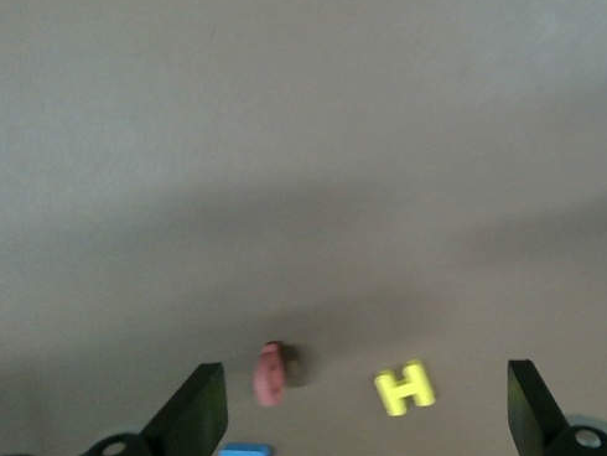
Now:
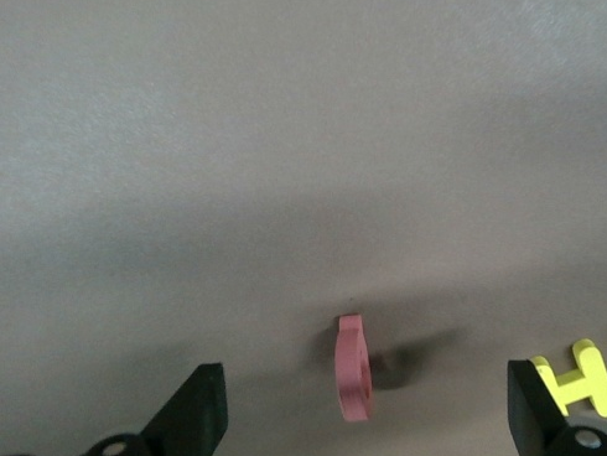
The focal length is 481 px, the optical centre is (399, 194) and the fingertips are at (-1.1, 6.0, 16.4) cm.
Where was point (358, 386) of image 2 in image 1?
[271, 386]
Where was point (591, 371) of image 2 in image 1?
[417, 378]
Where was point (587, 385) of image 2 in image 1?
[413, 387]
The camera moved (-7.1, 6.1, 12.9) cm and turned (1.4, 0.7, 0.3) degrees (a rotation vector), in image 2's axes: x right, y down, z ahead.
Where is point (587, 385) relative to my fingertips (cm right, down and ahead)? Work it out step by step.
In image 1: (413, 387)
Lens distortion: small
Without the rotation = (413, 387) rotated by (-1.4, -0.7, -0.3) degrees = (408, 401)
Shift in x = 408 - 587 = -179 px
Pixels from centre = 408 - 399 = 9 px
Depth = (focal length * move right - pixels from centre * move ahead) / shift = (481 * (-7.1) - 9 * 12.9) / (-179) = (-3415.1 - 116.1) / (-179) = -3531.2 / (-179) = 19.7 cm
Right of the camera = (x - centre x) * depth / focal length = (587 - 399) * 19.7 / 481 = 7.7 cm
Down from the camera = (y - centre y) * depth / focal length = (385 - 194) * 19.7 / 481 = 7.8 cm
Offset = (right, down, depth) - fingertips = (7.7, 7.8, 19.7) - (-1.1, 6.0, 16.4) = (8.8, 1.8, 3.3) cm
Would closing now pinch that exact spot? no
